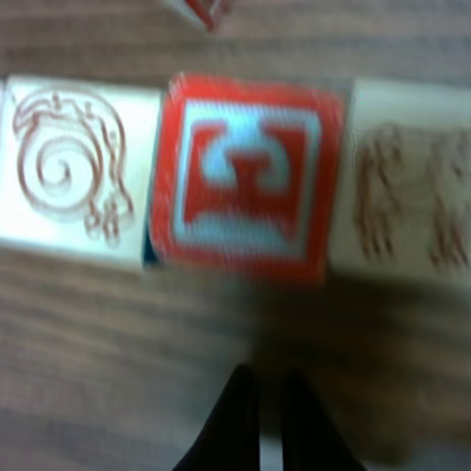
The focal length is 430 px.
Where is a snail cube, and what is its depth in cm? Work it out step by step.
Position in the image: (79, 124)
Opposite edges: (70, 256), (86, 83)
Apparent span = sqrt((86 - 70)**2 + (256 - 83)**2) = 174 px
Real span ~ 3.0 cm
Depth = focal length * real span / apparent span = 430 * 3.0 / 174 = 7.4 cm
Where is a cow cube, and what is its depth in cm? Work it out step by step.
Position in the image: (448, 169)
Opposite edges: (429, 282), (459, 89)
Apparent span = sqrt((459 - 429)**2 + (282 - 89)**2) = 195 px
Real span ~ 2.9 cm
Depth = focal length * real span / apparent span = 430 * 2.9 / 195 = 6.4 cm
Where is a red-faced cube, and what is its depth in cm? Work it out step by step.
Position in the image: (247, 165)
Opposite edges: (234, 269), (257, 84)
Apparent span = sqrt((257 - 234)**2 + (269 - 84)**2) = 186 px
Real span ~ 3.0 cm
Depth = focal length * real span / apparent span = 430 * 3.0 / 186 = 6.9 cm
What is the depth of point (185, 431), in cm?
10.4
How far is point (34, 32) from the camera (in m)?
0.106
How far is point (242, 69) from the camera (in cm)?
9.8
